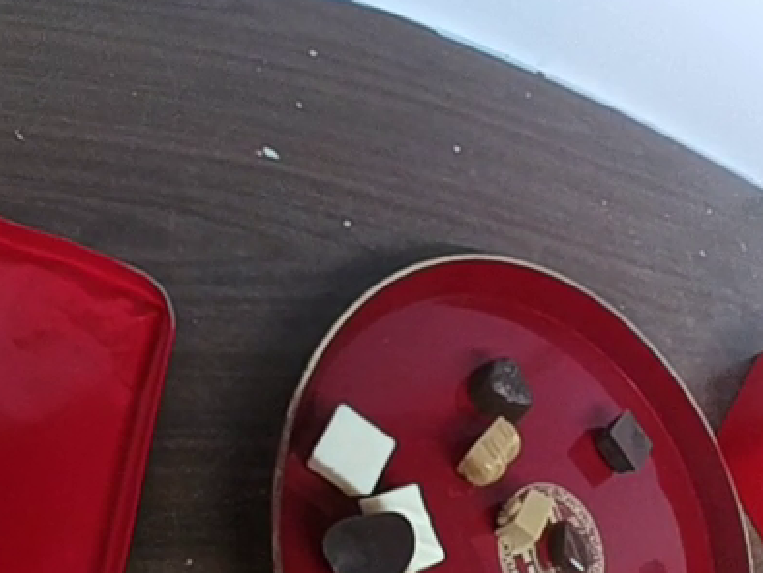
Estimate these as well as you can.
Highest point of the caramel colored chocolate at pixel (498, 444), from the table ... 2.3 centimetres
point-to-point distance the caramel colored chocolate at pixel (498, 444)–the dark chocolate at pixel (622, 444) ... 9.1 centimetres
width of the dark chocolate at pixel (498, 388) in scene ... 2.8 centimetres
